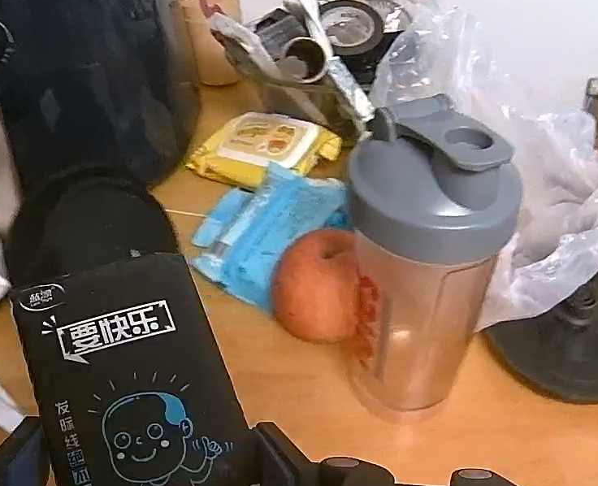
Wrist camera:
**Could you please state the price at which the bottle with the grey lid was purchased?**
The purchase price of the bottle cannot be determined from the photo.

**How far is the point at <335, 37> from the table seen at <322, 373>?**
0.297 metres

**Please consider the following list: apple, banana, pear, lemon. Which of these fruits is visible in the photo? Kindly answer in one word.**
Apple

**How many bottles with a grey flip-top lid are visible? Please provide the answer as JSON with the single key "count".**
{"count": 1}

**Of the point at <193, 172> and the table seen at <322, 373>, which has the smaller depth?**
the table seen at <322, 373>

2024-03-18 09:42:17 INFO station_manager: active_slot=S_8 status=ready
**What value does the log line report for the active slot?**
The log line reports the active slot as S_8.

